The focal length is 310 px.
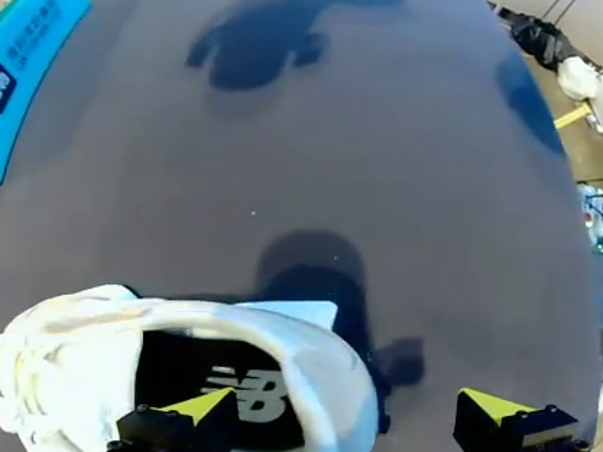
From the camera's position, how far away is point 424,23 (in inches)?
10.82

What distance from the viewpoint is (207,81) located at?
248 mm

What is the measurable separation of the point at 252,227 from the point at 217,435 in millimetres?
143

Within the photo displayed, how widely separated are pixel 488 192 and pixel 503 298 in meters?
0.09

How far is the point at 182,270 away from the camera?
7.81 inches

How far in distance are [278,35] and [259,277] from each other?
236 millimetres

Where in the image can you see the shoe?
[78,360]

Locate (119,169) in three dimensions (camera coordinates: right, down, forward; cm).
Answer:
(-15.5, -5.4, 22.5)

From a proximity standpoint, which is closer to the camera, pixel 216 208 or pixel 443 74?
pixel 216 208

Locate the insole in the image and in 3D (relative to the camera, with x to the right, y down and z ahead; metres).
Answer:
[243,390], at (-0.032, 0.082, 0.138)

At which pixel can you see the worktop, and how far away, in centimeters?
(324, 142), 22.4 centimeters

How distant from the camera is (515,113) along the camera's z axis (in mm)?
237

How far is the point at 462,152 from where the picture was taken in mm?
222

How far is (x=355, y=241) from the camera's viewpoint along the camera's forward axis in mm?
201

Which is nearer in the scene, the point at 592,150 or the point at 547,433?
the point at 547,433

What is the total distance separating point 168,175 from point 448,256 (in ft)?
0.71

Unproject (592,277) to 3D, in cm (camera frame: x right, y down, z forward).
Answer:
(26.9, 3.5, 18.7)

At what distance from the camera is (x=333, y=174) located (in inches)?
8.50

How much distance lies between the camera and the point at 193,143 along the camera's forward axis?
0.23 m

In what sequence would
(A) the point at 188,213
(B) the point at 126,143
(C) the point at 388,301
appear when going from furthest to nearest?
(B) the point at 126,143
(A) the point at 188,213
(C) the point at 388,301
